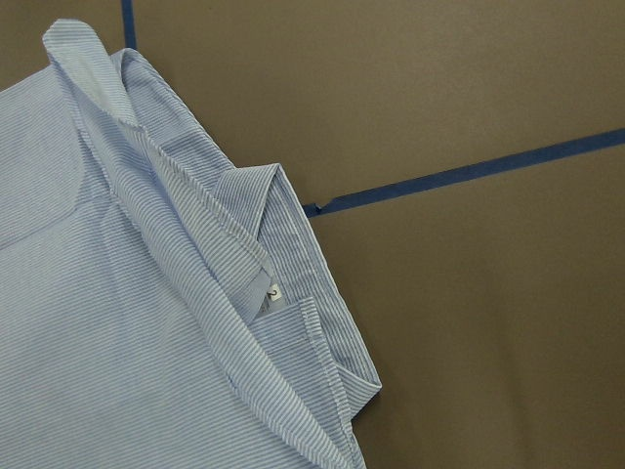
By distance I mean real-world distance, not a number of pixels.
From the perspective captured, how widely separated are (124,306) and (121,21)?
0.791 ft

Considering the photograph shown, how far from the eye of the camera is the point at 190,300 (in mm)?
281

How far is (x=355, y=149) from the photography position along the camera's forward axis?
31.7 centimetres

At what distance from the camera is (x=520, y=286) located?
0.278 meters

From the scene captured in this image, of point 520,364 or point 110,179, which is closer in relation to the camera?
point 520,364

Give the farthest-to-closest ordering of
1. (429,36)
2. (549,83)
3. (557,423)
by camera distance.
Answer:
(429,36), (549,83), (557,423)

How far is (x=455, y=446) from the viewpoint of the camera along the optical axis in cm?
26.9

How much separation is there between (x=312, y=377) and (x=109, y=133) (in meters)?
0.211

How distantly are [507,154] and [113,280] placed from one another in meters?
0.287

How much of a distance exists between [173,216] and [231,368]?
10.5 centimetres

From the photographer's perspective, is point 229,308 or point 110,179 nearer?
point 229,308

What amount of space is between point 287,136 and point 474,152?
13.1 centimetres

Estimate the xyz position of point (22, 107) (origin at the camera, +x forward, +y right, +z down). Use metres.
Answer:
(0.387, -0.250, -0.108)

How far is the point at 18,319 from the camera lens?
33.3 cm

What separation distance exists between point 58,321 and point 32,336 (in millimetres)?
22

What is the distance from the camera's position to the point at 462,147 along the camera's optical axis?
11.88 inches

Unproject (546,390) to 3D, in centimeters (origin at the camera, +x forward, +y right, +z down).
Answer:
(26.5, 13.7, 9.2)

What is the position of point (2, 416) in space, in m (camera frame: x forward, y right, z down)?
(0.321, -0.222, 0.131)

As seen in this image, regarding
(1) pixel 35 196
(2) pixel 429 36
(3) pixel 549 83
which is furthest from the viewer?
(1) pixel 35 196

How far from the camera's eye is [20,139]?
1.251ft

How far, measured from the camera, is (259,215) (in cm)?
31.3

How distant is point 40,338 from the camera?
32.6 cm

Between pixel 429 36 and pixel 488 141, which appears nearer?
pixel 488 141
